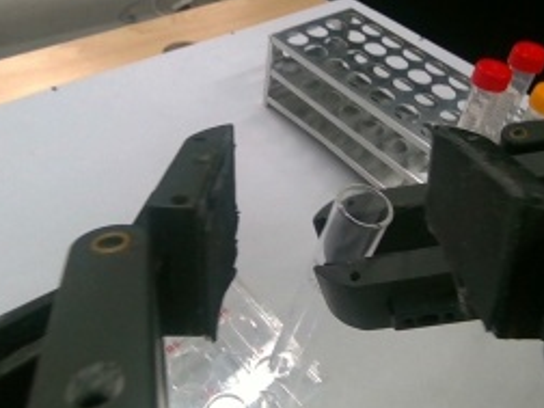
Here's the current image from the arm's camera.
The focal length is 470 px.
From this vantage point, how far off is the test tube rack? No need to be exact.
The camera is 36 cm from the test tube rack.

